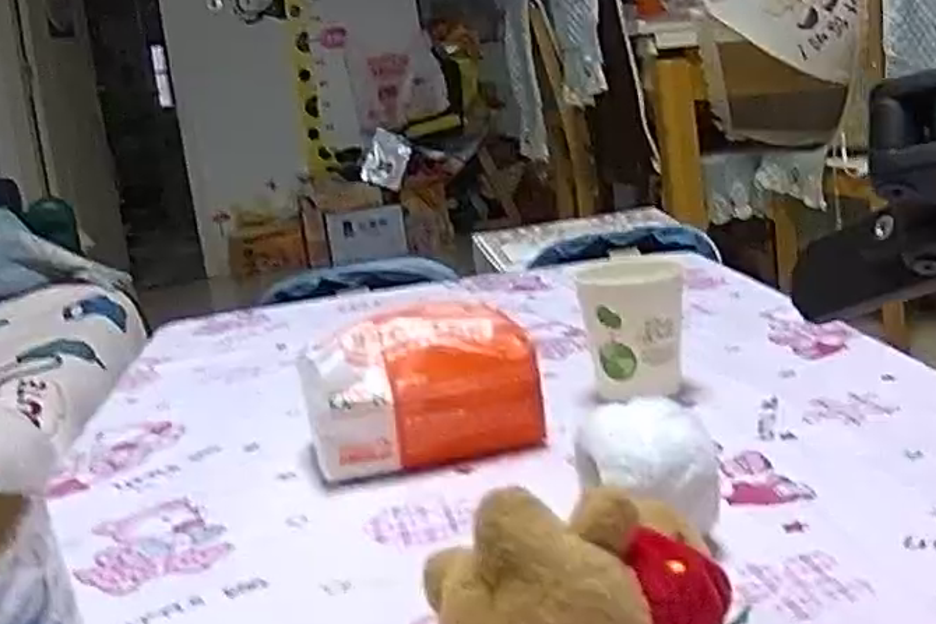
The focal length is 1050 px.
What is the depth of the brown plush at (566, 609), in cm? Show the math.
Actual size ≈ 5.8 cm
Endpoints: (435, 609), (650, 609)
Size in pixels = 650 - 435 = 215 px
Distance from the camera = focal length · actual size / size in pixels = 1050 · 5.8 / 215 = 28.3 cm
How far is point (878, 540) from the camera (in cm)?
35.6
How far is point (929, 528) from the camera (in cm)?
35.8
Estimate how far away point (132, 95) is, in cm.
438.4
